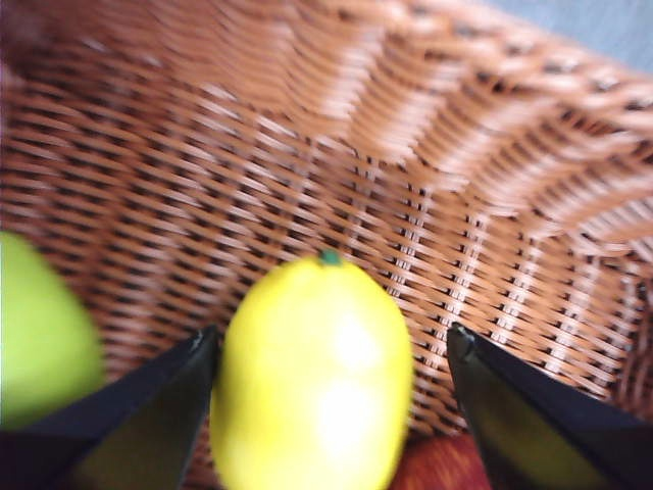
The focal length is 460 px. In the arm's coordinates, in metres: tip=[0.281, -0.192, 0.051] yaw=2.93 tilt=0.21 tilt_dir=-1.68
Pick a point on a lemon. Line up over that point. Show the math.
Lemon: at (311, 400)
Going straight down, the gripper lands at: (333, 339)
Gap right in the image ≈ -0.005 m
Gap up in the image ≈ -0.007 m
Image right, in the arm's axes = (cos(yaw), sin(yaw)) = (cos(2.93), sin(2.93)) = (-0.978, 0.210)
Image up, in the arm's axes = (-sin(yaw), cos(yaw)) = (-0.210, -0.978)
Move = gap right × image right + gap up × image up = -0.005 × (-0.978, 0.210) + (-0.007) × (-0.210, -0.978) = (0.006, 0.006) m
Goal = tip + move = (0.281, -0.192) + (0.006, 0.006) = (0.287, -0.186) m
Distance to move = √(0.006² + 0.006²) = 0.008 m
Lined up before the move (within 0.02 m)? 0.008 < 0.02, so yes
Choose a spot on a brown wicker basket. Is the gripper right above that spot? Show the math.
Brown wicker basket: at (196, 143)
Going straight down, the gripper lands at: (333, 339)
Gap right in the image ≈ -0.048 m
Gap up in the image ≈ 0.057 m
Image right, in the arm's axes = (cos(yaw), sin(yaw)) = (cos(2.93), sin(2.93)) = (-0.978, 0.210)
Image up, in the arm's axes = (-sin(yaw), cos(yaw)) = (-0.210, -0.978)
Move = gap right × image right + gap up × image up = -0.048 × (-0.978, 0.210) + 0.057 × (-0.210, -0.978) = (0.035, -0.066) m
Goal = tip + move = (0.281, -0.192) + (0.035, -0.066) = (0.316, -0.258) m
Distance to move = √(0.035² + (-0.066)²) = 0.075 m
Lined up (within 0.02 m)? 0.075 ≥ 0.02, so no
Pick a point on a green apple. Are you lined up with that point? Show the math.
Green apple: at (51, 352)
Going straight down, the gripper lands at: (333, 339)
Gap right in the image ≈ -0.072 m
Gap up in the image ≈ 0.002 m
Image right, in the arm's axes = (cos(yaw), sin(yaw)) = (cos(2.93), sin(2.93)) = (-0.978, 0.210)
Image up, in the arm's axes = (-sin(yaw), cos(yaw)) = (-0.210, -0.978)
Move = gap right × image right + gap up × image up = -0.072 × (-0.978, 0.210) + 0.002 × (-0.210, -0.978) = (0.070, -0.017) m
Goal = tip + move = (0.281, -0.192) + (0.070, -0.017) = (0.351, -0.209) m
Distance to move = √(0.070² + (-0.017)²) = 0.072 m
Lined up (within 0.02 m)? 0.072 ≥ 0.02, so no
